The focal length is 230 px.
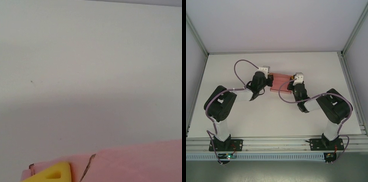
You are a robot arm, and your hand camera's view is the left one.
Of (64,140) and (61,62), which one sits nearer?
(64,140)

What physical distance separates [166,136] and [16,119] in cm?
17.7

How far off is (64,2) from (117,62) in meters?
0.149

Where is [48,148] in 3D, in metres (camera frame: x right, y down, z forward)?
(-0.040, 0.054, 0.212)

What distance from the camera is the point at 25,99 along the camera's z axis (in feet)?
0.776

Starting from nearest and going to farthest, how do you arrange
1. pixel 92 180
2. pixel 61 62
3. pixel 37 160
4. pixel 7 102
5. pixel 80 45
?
pixel 92 180, pixel 37 160, pixel 7 102, pixel 61 62, pixel 80 45

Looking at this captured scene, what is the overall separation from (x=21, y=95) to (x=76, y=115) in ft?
0.205

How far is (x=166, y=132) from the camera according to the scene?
28.4cm

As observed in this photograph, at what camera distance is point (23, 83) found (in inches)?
9.77

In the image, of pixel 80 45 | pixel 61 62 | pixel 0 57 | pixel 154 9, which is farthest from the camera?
pixel 154 9

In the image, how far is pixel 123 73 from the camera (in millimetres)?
328

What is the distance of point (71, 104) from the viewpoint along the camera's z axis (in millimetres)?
257

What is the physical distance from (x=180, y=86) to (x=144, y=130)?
0.124 m

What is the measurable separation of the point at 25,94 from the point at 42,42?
0.309ft

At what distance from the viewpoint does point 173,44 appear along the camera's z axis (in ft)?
1.443

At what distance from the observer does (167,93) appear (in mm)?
336

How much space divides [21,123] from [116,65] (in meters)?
0.171

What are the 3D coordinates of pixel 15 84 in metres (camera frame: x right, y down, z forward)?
(-0.082, -0.007, 0.244)

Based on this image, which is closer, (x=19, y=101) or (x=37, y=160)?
(x=37, y=160)

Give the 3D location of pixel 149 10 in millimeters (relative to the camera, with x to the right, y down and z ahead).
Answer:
(126, -174, 502)

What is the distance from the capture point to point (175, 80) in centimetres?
36.5

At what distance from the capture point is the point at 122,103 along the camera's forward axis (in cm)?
28.8

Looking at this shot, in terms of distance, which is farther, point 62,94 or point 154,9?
point 154,9
